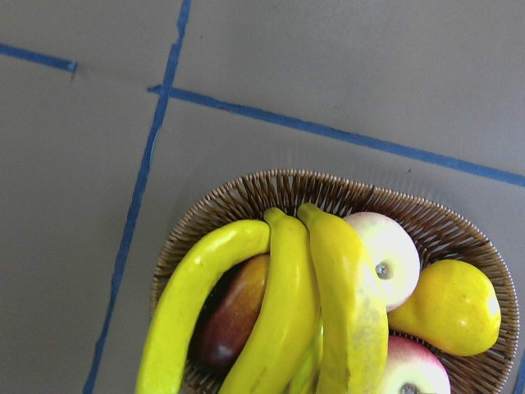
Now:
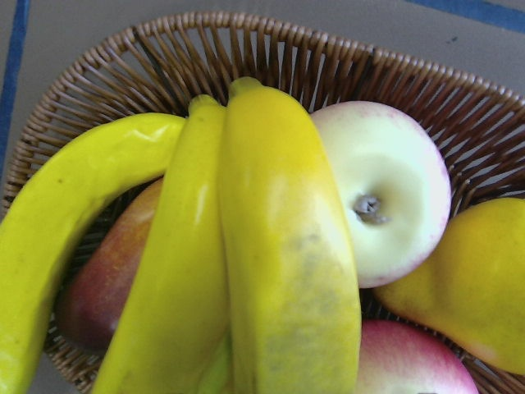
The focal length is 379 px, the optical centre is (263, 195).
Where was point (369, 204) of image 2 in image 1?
[382, 269]
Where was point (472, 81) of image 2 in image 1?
[423, 201]
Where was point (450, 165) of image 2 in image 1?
[415, 240]
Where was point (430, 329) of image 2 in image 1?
[414, 337]
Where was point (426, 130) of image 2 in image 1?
[400, 223]
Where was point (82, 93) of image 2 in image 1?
[205, 211]
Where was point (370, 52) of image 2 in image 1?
[371, 188]
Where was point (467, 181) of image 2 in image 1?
[425, 249]
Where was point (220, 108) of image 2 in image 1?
[295, 220]
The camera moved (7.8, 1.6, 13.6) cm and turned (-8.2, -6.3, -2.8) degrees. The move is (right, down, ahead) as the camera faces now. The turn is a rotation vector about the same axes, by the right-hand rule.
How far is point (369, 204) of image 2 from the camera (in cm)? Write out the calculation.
Same point in image 1: (382, 269)
Lens distortion: small
Without the rotation = (382, 269) rotated by (8.2, 6.3, 2.8) degrees = (424, 223)
Parallax in x = 424 - 369 = 55 px
Pixels from centre = 424 - 263 = 161 px
Depth = (focal length * move right - pixels from centre * move ahead) / parallax = (379 * 7.8 - 161 * 13.6) / 55 = (2956.2 - 2189.6) / 55 = 766.6 / 55 = 13.9 cm
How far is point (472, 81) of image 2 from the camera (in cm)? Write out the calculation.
Same point in image 1: (423, 201)
Lens distortion: small
Without the rotation = (423, 201) rotated by (8.2, 6.3, 2.8) degrees = (477, 155)
Parallax in y = 155 - 81 = 74 px
Pixels from centre = 155 - 195 = -40 px
Depth = (focal length * move down - pixels from centre * move ahead) / parallax = (379 * 1.6 - (-40) * 13.6) / 74 = (606.4 - (-544)) / 74 = 1150.4 / 74 = 15.5 cm
